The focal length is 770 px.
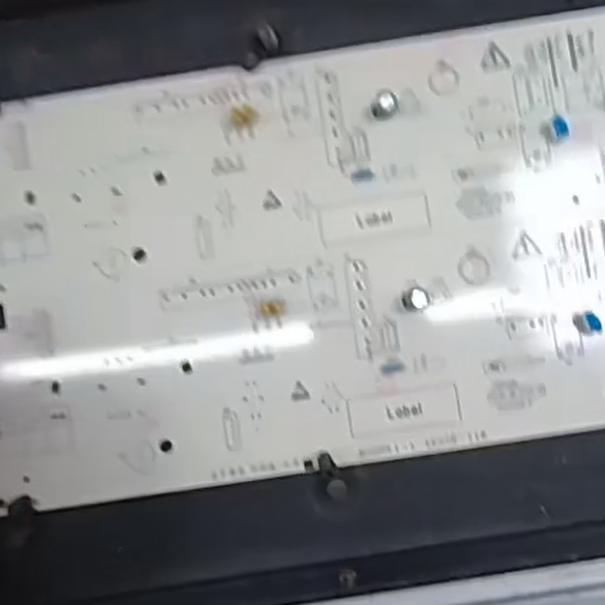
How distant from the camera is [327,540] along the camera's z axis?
1.052ft

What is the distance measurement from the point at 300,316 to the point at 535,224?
0.352 ft

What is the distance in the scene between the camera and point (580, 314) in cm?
32.1

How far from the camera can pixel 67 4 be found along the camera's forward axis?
331 mm

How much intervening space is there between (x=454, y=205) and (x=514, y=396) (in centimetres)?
8.5

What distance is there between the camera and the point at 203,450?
1.072 feet

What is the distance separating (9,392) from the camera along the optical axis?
1.085ft

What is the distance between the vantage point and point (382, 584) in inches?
12.48

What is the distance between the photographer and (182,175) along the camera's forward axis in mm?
332

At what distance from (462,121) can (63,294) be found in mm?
187

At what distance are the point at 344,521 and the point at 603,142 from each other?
7.65 inches

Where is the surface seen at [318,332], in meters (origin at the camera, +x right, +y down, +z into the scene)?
(0.007, 0.013, 0.326)

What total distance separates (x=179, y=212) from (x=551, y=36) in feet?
0.579

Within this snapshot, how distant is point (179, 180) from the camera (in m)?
0.332

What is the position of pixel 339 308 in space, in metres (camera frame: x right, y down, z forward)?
(0.016, 0.003, 0.326)

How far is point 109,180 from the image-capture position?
333 millimetres

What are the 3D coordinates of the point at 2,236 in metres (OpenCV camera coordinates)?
(-0.129, -0.028, 0.332)

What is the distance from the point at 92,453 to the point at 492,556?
0.174 meters
